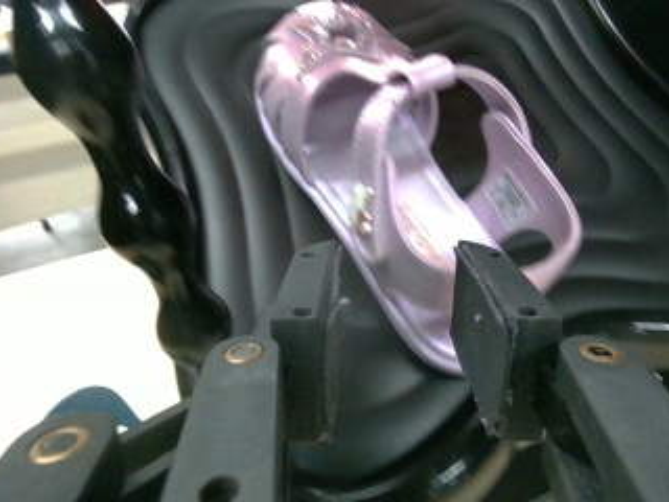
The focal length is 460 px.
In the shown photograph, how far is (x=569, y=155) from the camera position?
22.7 centimetres

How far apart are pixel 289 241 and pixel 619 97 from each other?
0.198 meters

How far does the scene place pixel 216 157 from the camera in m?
0.212

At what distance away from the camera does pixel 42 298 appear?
1.311 ft

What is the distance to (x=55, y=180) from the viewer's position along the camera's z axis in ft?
4.274

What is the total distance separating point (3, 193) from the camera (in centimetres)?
127.5

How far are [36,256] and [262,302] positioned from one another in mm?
1788

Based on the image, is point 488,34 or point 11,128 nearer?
point 488,34

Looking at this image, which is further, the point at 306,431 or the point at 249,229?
the point at 249,229

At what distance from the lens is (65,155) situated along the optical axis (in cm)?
126.2

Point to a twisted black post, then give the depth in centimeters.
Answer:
(122, 176), 7.7 centimeters

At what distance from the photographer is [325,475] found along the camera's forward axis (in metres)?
0.144

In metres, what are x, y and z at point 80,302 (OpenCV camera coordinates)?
(-0.213, 0.043, 0.388)

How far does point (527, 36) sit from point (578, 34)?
29 mm

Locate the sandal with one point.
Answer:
(412, 176)

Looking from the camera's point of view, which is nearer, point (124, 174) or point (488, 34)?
point (124, 174)

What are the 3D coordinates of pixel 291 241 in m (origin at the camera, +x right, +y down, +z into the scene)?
(-0.018, -0.004, 0.192)

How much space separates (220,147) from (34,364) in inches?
9.65

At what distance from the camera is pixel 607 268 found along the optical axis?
0.192 meters
